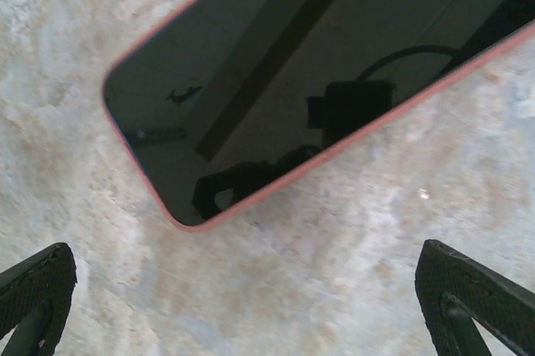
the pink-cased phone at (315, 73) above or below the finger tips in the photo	Above.
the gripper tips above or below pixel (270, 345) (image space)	Above.
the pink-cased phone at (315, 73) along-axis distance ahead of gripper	4.5 cm.
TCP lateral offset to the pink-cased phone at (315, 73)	Right by 2.3 cm.
